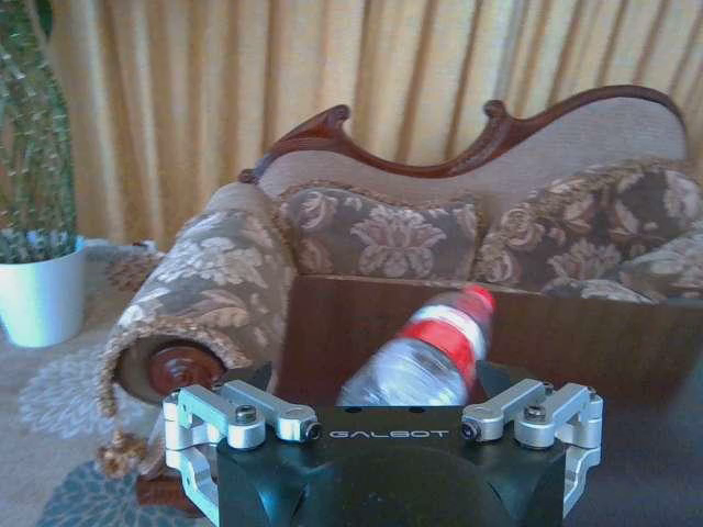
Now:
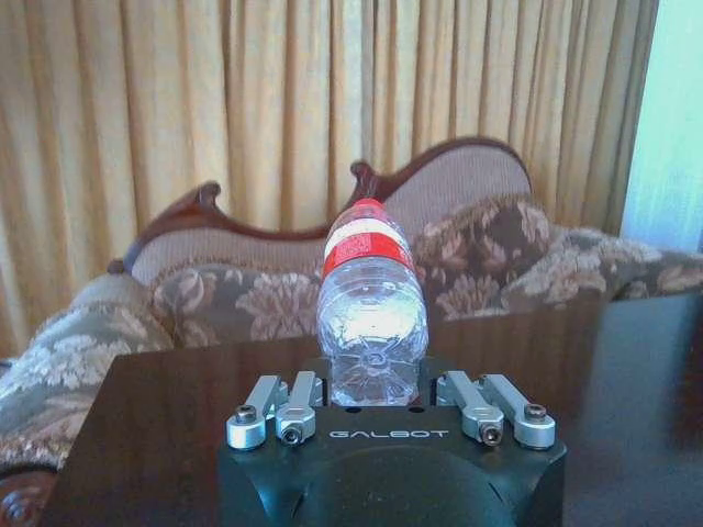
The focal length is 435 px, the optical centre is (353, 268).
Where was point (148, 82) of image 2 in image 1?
out of view
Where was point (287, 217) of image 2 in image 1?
[406, 151]
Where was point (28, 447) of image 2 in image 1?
[193, 328]
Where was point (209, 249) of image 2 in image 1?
[332, 172]
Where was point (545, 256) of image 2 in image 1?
[684, 235]
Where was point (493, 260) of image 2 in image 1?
[622, 229]
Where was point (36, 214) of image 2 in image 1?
[179, 115]
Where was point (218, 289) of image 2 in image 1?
[337, 212]
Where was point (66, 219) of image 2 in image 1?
[203, 122]
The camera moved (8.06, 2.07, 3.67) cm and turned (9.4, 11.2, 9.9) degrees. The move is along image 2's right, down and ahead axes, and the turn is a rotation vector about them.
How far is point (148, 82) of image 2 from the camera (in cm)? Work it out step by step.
Match in image 1: out of view, so can't triangulate
Estimated depth: about 181.9 cm
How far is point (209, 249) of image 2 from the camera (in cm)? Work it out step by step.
Match in image 1: (332, 172)
Lens distortion: small
Corrected for the turn = (332, 172) rotated by (-9.4, -11.2, -9.9) degrees = (236, 255)
Disparity in x = 236 - 209 = 27 px
Pixels from centre = 236 - 353 = -117 px
Depth = (focal length * move right - pixels from centre * move ahead) / disparity = (435 * 8.06 - (-117) * 3.67) / 27 = (3506.1 - (-429.39)) / 27 = 3935.49 / 27 = 145.8 cm
